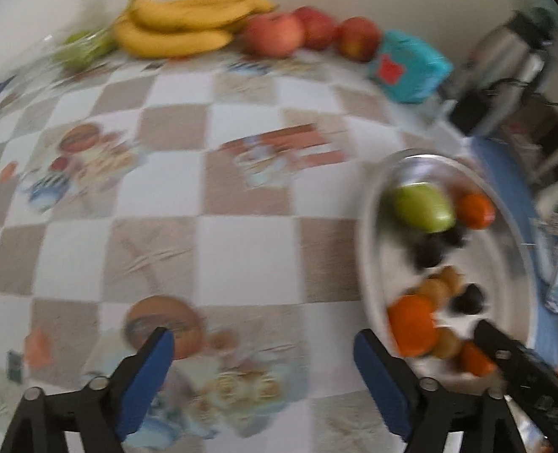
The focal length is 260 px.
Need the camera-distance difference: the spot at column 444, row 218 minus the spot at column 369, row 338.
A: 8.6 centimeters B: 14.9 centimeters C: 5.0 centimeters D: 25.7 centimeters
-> A
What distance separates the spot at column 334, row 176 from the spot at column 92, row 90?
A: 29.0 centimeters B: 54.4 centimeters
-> A
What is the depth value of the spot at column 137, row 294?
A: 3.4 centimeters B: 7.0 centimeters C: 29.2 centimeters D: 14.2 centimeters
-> D
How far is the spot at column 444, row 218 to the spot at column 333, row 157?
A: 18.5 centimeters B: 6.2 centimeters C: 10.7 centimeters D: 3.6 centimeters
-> C
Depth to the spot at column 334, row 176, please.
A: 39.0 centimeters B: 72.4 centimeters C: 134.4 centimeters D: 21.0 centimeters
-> D
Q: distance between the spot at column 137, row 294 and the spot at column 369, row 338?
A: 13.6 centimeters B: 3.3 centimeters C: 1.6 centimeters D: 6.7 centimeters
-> A
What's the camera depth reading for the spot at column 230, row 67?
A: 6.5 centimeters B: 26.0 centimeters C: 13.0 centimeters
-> B
